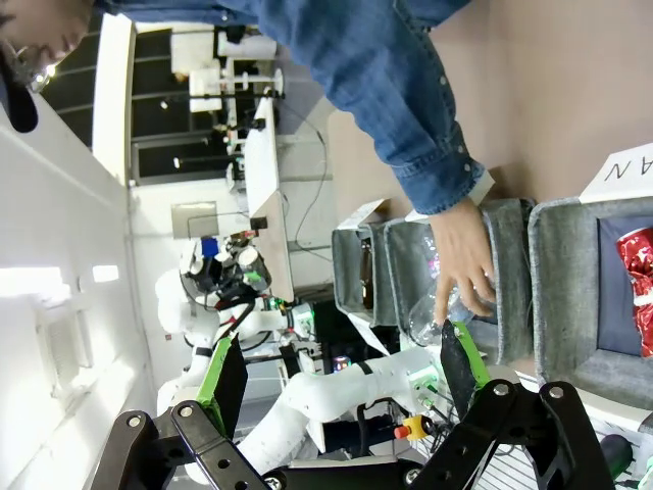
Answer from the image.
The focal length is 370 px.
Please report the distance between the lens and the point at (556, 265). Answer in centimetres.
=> 34.0
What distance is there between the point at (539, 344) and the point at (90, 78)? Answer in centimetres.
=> 540.5
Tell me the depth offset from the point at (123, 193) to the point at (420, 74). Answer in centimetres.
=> -397.3
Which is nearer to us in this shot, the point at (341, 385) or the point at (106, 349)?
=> point at (341, 385)
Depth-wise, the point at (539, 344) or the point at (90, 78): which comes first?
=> point at (539, 344)
